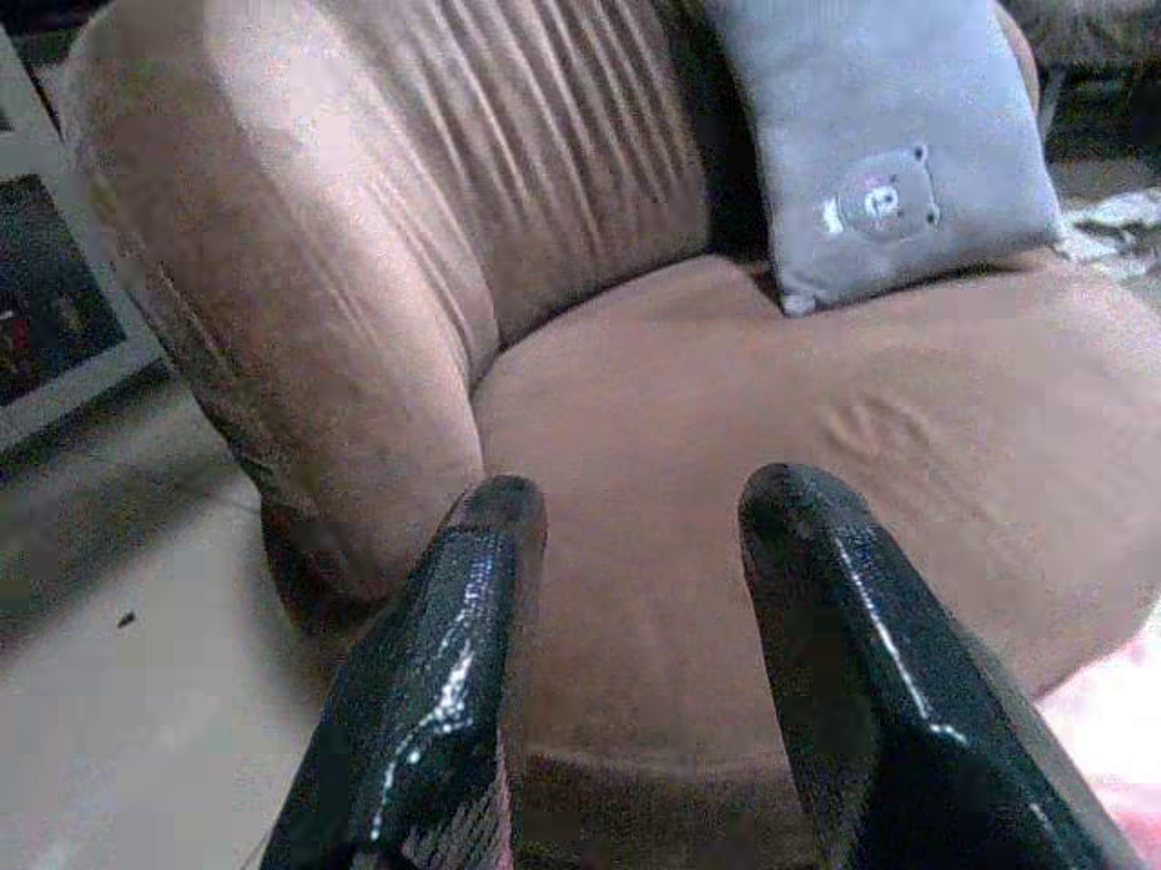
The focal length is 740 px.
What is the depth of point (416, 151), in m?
0.58
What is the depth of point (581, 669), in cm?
40.5
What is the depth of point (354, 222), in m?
0.42
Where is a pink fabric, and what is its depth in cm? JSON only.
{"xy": [1102, 715], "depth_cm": 36.8}
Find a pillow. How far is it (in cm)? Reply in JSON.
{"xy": [904, 173], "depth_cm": 61.1}
